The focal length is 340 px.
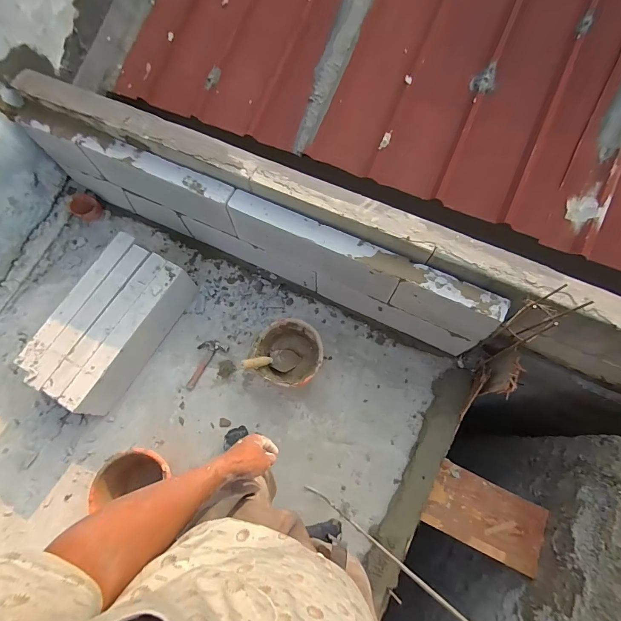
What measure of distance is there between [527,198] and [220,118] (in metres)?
1.16

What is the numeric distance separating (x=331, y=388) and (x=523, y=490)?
0.82 meters

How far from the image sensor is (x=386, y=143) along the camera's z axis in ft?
4.13

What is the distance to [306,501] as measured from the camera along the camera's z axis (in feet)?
3.89

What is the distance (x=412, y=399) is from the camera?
1.32 meters

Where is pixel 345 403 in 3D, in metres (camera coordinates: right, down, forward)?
(0.133, 0.356, 1.317)

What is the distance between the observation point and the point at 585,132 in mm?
1164

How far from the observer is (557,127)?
3.863 feet

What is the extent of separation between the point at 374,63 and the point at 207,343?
122.9cm

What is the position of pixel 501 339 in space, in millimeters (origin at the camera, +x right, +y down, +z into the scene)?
(611, 93, 1099)

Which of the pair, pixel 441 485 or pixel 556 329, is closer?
pixel 556 329

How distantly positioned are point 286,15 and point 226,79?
344 mm

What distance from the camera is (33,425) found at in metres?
1.28

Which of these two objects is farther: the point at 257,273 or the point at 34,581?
the point at 257,273

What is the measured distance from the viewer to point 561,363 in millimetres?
1247

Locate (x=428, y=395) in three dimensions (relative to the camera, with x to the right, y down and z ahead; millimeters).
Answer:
(449, 321, 1305)

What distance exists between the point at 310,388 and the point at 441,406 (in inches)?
19.12

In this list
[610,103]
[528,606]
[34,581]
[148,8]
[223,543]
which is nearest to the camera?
[34,581]

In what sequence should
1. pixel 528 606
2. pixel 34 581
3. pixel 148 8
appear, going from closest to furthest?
pixel 34 581
pixel 528 606
pixel 148 8

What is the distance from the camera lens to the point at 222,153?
3.524ft

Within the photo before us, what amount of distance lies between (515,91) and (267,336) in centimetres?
123.1

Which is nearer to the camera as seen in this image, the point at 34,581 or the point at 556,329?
the point at 34,581

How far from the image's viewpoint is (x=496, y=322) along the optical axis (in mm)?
978
